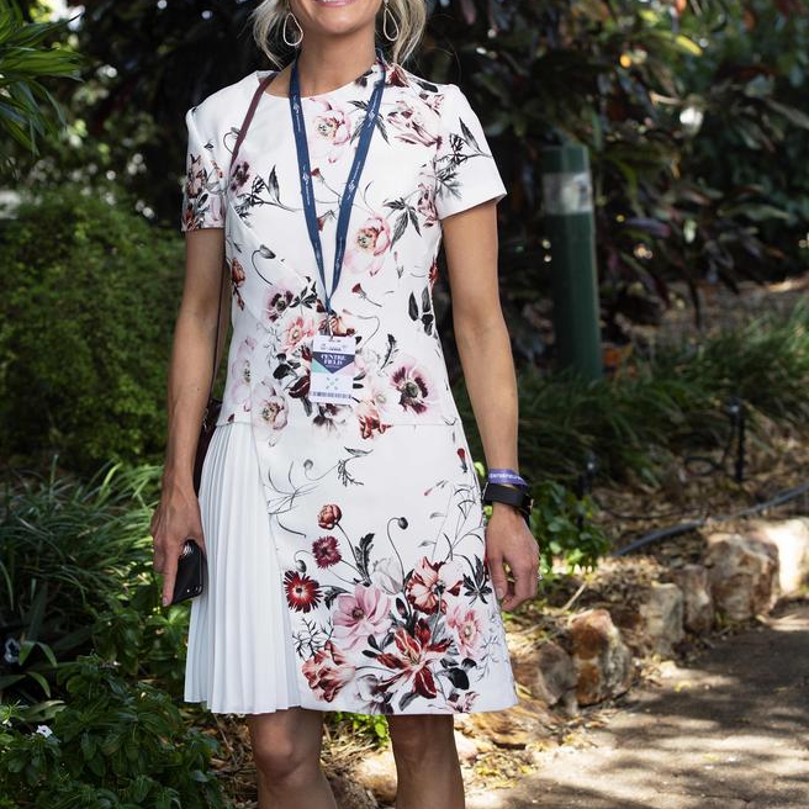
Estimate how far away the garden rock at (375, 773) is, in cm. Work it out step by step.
Opposite edges: (389, 748), (389, 805)
True size ≈ 14.1 cm
Size in pixels = 805 - 748 = 57 px
Focal length ≈ 1540 px
Distance from the camera = focal length × true size / size in pixels = 1540 × 14.1 / 57 = 380.9 cm
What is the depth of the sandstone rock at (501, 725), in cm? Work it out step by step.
Opposite edges: (466, 735), (548, 710)
True size ≈ 23.4 cm
Size in pixels = √((548 - 466)² + (735 - 710)²) = 86 px
Distance from the camera = focal length × true size / size in pixels = 1540 × 23.4 / 86 = 419.0 cm
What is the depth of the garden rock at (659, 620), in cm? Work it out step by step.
Opposite edges: (661, 583), (662, 658)
True size ≈ 23.9 cm
Size in pixels = √((662 - 661)² + (658 - 583)²) = 75 px
Distance from the camera = focal length × true size / size in pixels = 1540 × 23.9 / 75 = 490.7 cm
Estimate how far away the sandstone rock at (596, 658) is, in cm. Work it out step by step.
Opposite edges: (594, 609), (606, 702)
True size ≈ 27.5 cm
Size in pixels = √((606 - 594)² + (702 - 609)²) = 94 px
Distance from the camera = focal length × true size / size in pixels = 1540 × 27.5 / 94 = 450.5 cm
